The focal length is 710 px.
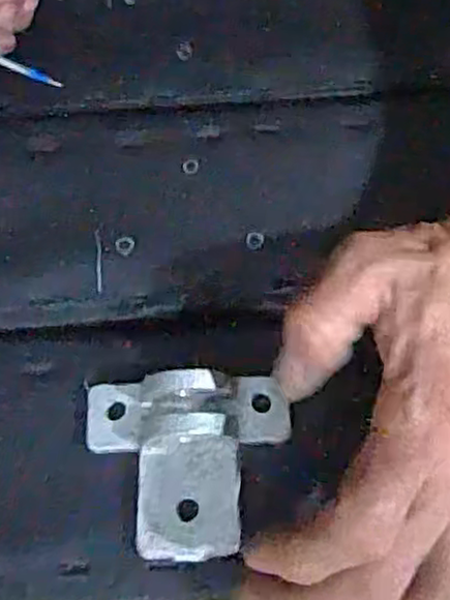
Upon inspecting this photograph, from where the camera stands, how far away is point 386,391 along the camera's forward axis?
0.777 feet

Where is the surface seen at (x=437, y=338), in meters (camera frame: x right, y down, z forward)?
(0.071, 0.011, 0.238)

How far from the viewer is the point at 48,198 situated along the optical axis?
12.99 inches

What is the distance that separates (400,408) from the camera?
0.23 m

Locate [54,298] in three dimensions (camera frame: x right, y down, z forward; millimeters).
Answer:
(-74, -3, 319)

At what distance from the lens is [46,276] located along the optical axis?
0.32 m

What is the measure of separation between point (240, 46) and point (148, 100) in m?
0.06

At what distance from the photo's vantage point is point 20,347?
0.32 m

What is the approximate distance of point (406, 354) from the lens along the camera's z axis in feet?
0.77

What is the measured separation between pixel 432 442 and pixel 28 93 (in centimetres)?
24.5

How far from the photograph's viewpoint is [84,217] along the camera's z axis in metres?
0.33

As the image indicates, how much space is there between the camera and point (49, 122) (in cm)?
34.0

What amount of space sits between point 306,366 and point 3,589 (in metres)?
0.15

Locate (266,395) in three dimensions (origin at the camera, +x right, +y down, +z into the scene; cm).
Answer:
(1.7, 3.6, 29.6)

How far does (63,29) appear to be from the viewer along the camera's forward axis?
351mm
